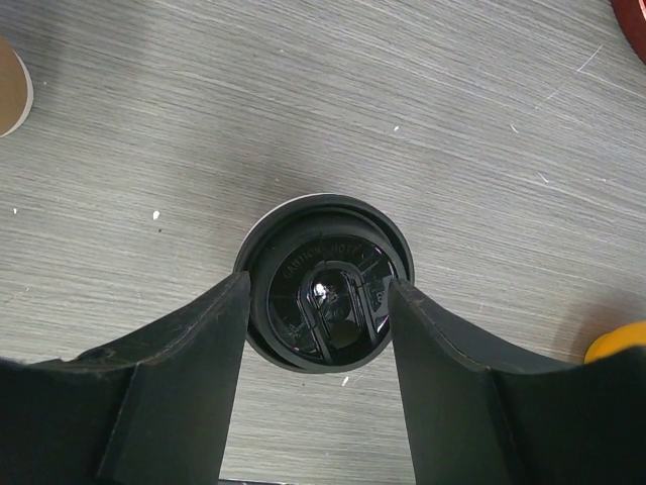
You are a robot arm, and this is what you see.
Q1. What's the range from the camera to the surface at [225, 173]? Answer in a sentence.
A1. I'd say 26.0 cm.

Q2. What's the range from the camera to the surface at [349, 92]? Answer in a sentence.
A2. I'd say 26.6 cm.

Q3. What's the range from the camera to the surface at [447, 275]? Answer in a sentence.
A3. I'd say 31.0 cm.

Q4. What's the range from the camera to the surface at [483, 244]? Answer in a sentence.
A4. I'd say 31.1 cm.

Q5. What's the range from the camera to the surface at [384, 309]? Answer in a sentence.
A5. I'd say 18.0 cm.

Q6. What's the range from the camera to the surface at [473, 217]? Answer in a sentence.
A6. I'd say 30.5 cm.

